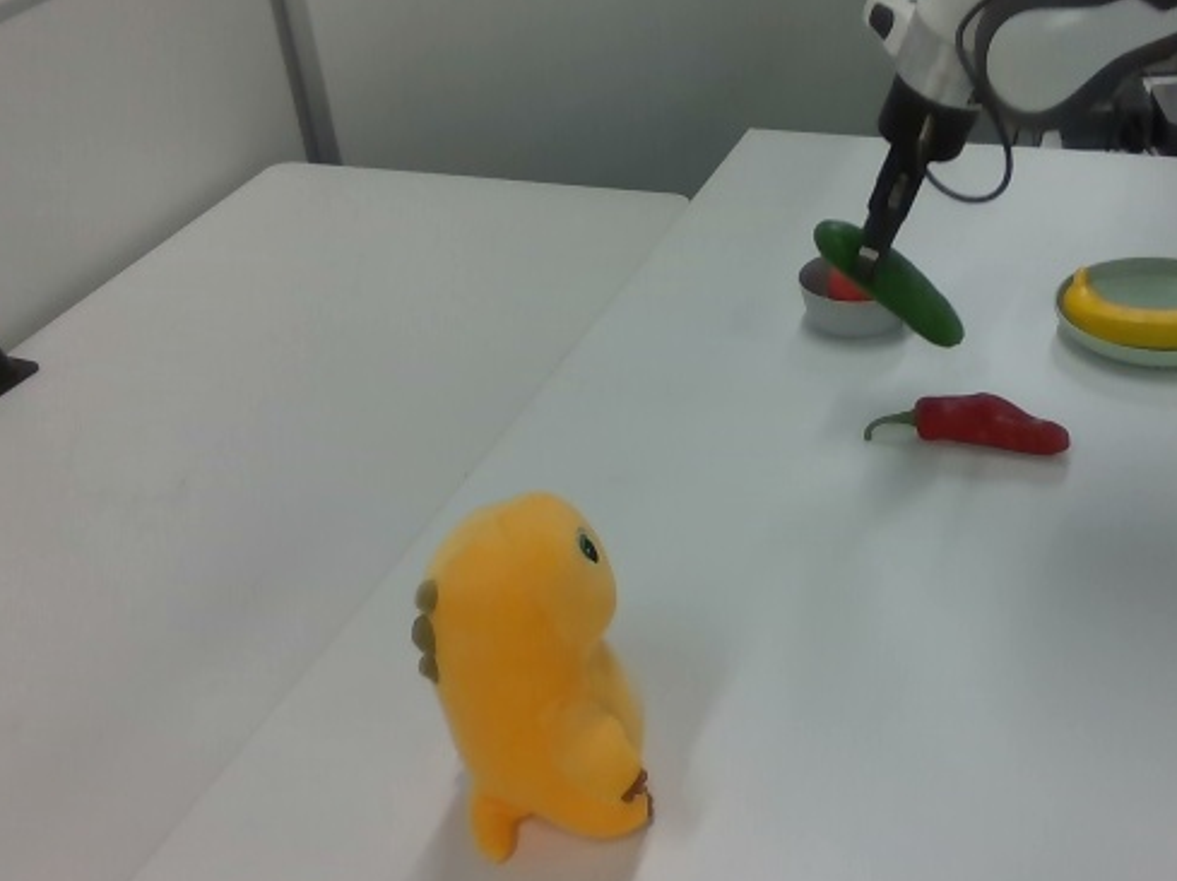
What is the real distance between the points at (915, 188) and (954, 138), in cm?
5.9
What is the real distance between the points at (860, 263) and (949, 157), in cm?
12.3
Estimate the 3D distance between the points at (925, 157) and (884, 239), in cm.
7.7
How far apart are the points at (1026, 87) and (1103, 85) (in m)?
0.050
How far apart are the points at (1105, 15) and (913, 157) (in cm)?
24.3
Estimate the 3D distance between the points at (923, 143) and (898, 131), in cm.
2.2
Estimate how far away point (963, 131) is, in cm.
117.5
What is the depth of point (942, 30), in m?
1.107
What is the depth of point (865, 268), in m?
1.268
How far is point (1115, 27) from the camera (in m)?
0.961
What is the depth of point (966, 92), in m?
1.133
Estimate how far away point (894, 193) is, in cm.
118.9
